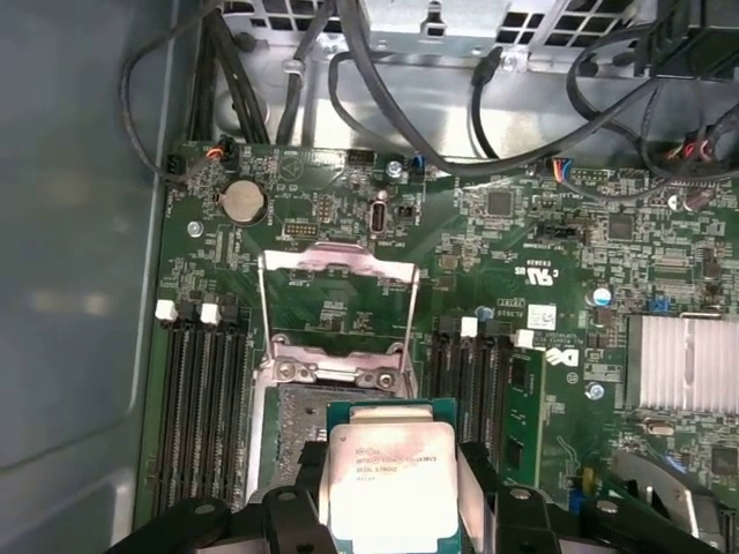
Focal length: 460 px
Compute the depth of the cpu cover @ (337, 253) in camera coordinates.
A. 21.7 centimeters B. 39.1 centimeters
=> A.
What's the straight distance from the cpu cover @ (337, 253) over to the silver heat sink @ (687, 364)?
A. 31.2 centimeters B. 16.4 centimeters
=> B.
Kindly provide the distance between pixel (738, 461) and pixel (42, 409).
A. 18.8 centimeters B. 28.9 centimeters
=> B.
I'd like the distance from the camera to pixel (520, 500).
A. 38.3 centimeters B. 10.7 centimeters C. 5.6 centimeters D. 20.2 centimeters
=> B.
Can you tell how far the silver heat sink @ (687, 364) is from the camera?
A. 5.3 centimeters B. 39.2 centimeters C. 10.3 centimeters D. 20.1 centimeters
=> D.
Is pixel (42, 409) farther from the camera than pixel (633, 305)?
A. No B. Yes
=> A.
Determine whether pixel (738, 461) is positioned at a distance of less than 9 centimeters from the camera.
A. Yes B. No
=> B.
